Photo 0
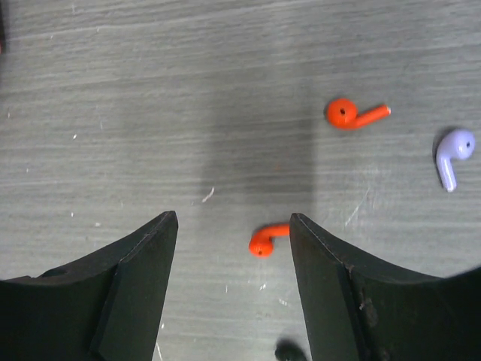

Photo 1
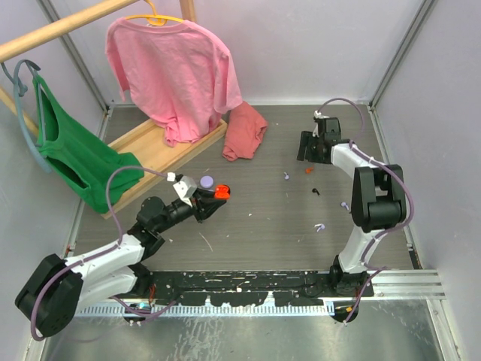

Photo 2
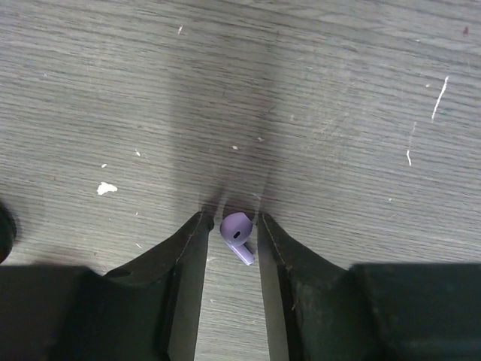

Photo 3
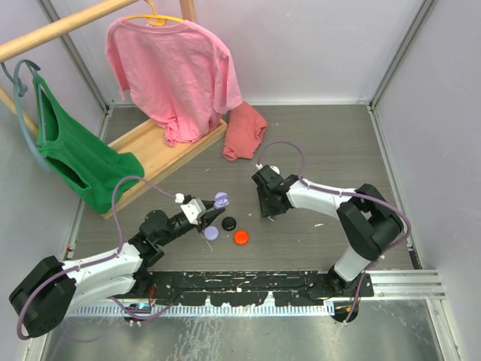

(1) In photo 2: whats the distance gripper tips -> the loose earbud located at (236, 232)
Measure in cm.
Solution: 0.7 cm
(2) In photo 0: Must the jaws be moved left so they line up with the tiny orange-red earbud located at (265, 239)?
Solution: No
